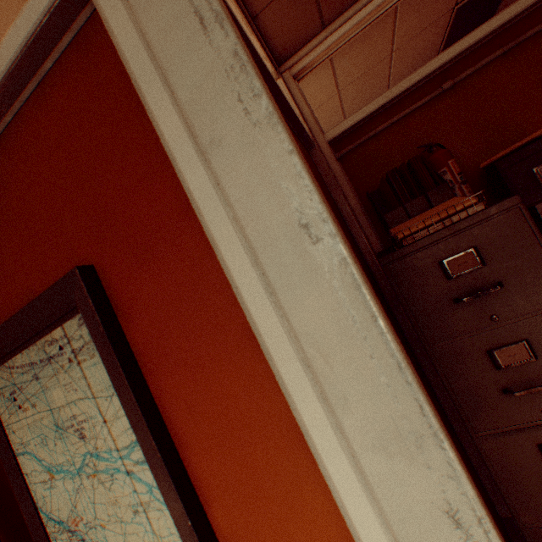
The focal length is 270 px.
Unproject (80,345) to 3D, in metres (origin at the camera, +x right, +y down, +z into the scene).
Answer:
(-0.52, 0.20, 0.74)

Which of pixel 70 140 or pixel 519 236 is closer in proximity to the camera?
pixel 70 140

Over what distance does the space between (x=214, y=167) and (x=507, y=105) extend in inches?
83.4

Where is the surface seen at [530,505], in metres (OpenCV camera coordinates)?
(1.20, 1.08, 1.25)

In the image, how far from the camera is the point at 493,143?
67.4 inches

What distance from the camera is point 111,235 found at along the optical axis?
2.31 feet

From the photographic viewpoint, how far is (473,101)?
1723 mm

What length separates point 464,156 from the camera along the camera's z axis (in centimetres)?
177

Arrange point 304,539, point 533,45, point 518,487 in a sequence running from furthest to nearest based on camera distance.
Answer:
point 533,45 > point 518,487 > point 304,539

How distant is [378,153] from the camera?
194cm

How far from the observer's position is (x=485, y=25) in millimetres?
1615

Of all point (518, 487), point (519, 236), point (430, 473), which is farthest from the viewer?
point (518, 487)

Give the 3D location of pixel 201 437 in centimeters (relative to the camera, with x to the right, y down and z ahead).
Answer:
(-17, 41, 67)

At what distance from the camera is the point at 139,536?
0.75 m

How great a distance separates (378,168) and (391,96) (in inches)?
17.9

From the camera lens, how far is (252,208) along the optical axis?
18.8 inches

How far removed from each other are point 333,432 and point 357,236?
1.62 m

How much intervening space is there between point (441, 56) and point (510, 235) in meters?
1.31

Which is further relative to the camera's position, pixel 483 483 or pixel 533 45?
pixel 483 483

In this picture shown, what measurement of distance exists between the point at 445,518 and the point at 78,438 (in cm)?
92

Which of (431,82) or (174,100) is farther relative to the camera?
(431,82)

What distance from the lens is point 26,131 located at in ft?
2.54

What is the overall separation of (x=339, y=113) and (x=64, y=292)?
3324 millimetres
